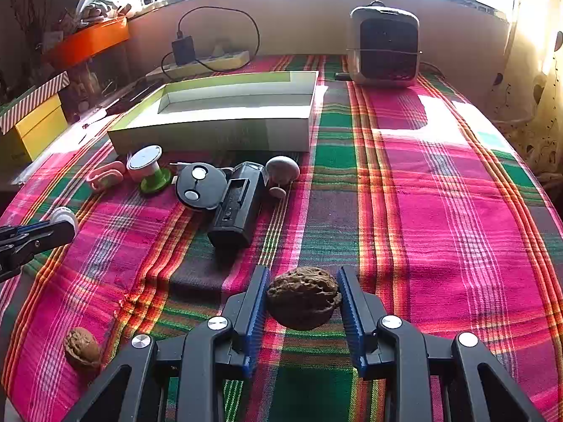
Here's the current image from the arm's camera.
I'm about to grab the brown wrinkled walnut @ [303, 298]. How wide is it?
0.030 m
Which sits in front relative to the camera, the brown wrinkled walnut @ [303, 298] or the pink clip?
the brown wrinkled walnut
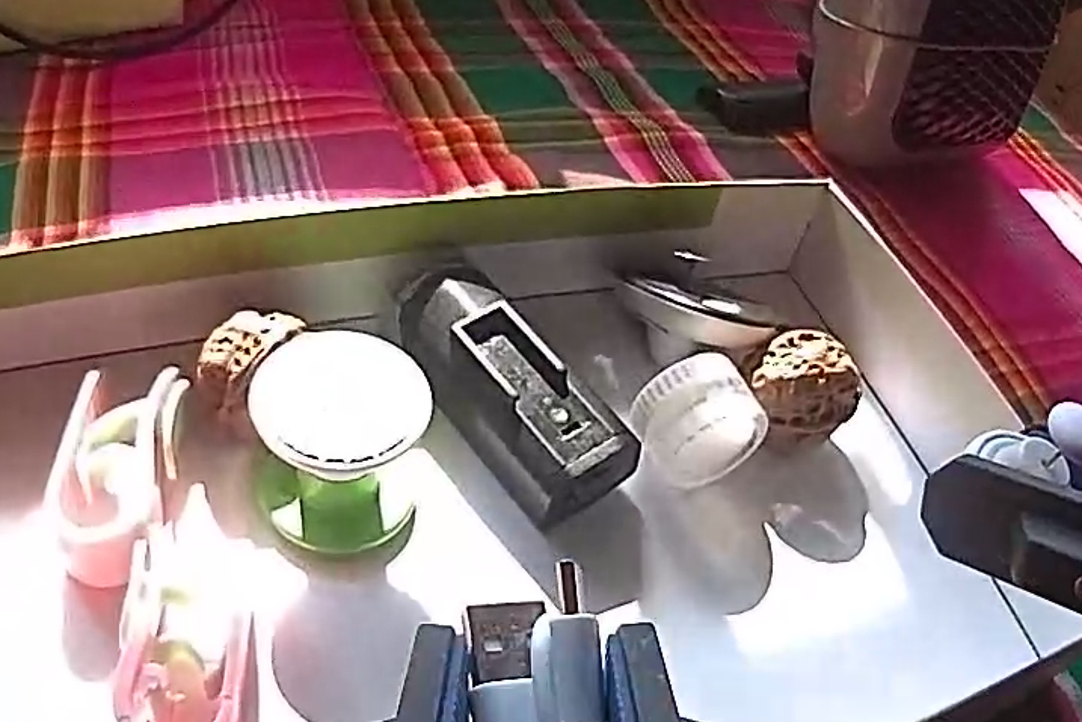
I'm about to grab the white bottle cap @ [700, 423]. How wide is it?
0.028 m
